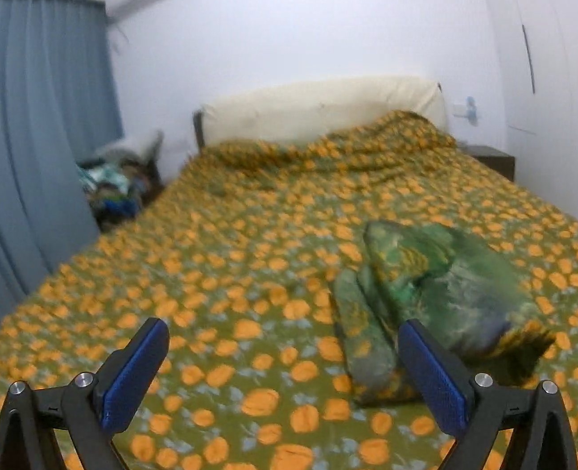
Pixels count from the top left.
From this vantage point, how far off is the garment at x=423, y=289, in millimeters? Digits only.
274
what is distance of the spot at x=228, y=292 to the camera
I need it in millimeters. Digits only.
543
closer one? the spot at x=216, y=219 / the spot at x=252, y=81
spot at x=216, y=219
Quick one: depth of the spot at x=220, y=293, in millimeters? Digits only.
546
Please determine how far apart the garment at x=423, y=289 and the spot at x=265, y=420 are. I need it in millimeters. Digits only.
242
